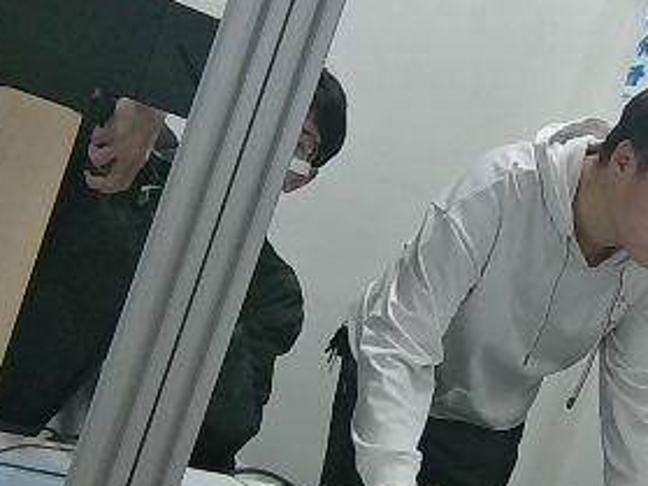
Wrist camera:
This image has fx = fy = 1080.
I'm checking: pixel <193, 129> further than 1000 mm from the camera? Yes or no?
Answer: No.
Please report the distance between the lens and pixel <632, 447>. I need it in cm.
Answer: ~163.6 cm.
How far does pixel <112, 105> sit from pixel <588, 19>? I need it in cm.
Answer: ~198.8 cm.
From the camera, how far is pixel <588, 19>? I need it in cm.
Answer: ~291.0 cm.
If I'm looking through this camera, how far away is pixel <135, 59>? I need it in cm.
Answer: ~122.1 cm.
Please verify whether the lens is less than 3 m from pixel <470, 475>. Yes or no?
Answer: Yes.
